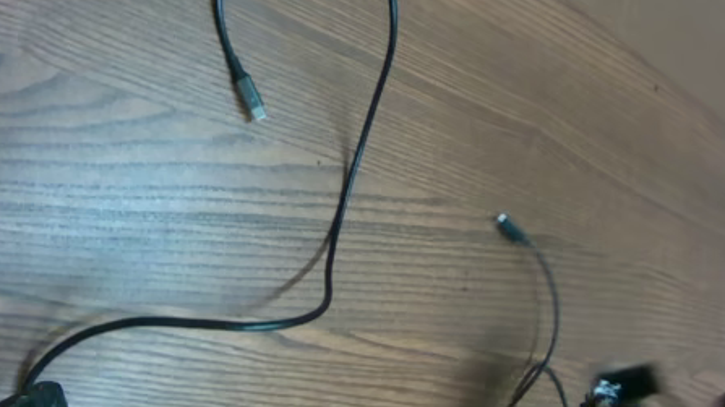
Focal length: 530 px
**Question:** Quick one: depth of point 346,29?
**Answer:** 0.406 m

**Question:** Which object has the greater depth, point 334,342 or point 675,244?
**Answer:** point 675,244

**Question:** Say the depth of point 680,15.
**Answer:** 0.595 m

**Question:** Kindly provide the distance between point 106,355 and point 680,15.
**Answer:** 0.644 m

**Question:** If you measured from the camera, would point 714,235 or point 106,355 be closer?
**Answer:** point 106,355

